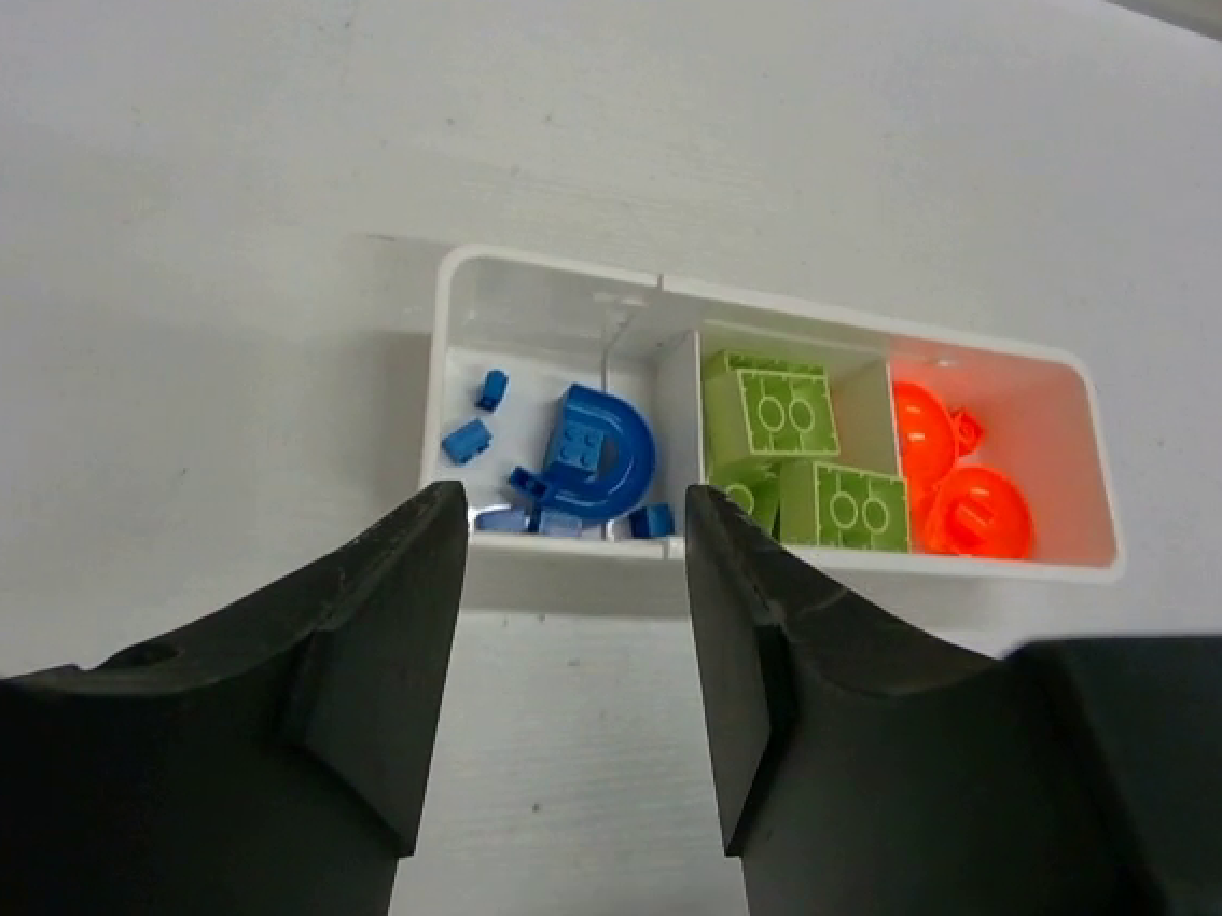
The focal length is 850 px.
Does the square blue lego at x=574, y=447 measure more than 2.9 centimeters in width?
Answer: no
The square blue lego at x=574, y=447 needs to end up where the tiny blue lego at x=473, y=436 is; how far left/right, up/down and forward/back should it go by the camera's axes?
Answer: 3.7 centimeters left, then 0.4 centimeters up, then 0.0 centimeters forward
